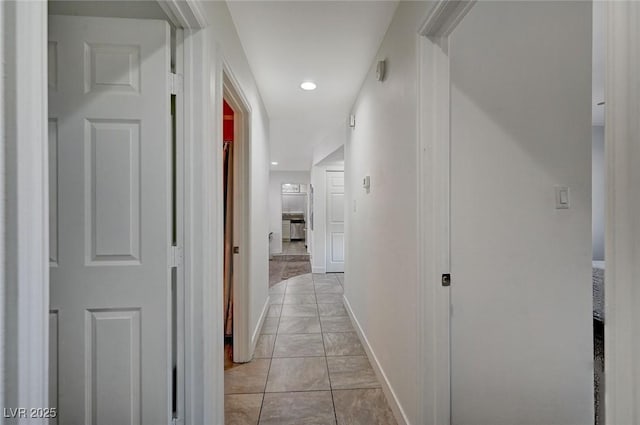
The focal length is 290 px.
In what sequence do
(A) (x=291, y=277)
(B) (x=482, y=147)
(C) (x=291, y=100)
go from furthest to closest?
(A) (x=291, y=277) → (C) (x=291, y=100) → (B) (x=482, y=147)

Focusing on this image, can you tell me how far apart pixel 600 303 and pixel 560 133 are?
114 cm

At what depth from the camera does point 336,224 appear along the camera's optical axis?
229 inches

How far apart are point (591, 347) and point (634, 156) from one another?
64.2 inches

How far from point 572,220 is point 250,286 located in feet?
7.27

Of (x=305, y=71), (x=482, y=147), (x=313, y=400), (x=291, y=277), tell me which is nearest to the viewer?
(x=482, y=147)

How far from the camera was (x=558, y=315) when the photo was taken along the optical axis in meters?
1.52

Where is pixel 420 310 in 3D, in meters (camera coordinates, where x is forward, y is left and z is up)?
(1.37, -0.48, -0.47)

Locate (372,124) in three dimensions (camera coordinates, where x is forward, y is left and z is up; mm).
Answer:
(2334, -426, 714)

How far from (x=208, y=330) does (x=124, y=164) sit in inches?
32.6

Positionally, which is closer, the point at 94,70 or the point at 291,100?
the point at 94,70

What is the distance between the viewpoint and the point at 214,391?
141cm

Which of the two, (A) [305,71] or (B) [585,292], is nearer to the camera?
(B) [585,292]

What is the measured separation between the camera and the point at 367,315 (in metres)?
2.55

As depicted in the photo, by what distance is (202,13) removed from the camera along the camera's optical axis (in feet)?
4.14

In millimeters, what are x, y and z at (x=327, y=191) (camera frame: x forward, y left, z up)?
(5723, -149, 418)

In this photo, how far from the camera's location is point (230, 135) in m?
2.90

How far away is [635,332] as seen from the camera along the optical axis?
484 millimetres

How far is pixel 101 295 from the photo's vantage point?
3.96ft

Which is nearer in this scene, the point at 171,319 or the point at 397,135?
the point at 171,319

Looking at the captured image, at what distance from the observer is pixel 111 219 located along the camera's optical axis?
121 cm

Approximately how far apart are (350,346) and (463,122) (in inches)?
84.1

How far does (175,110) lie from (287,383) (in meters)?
1.94
